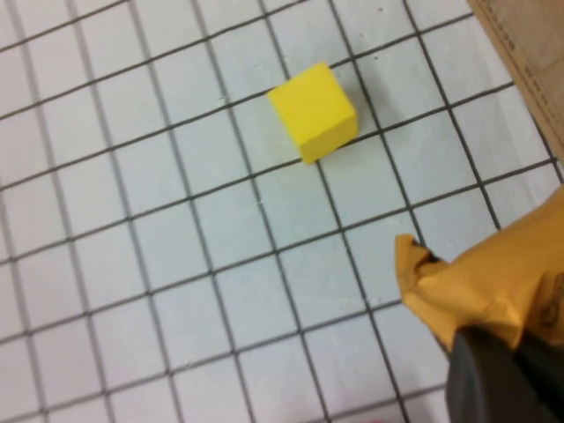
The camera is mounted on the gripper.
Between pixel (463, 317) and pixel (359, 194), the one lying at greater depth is pixel (359, 194).
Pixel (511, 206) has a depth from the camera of 11.6 inches.
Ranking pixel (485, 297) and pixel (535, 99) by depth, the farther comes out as pixel (535, 99).
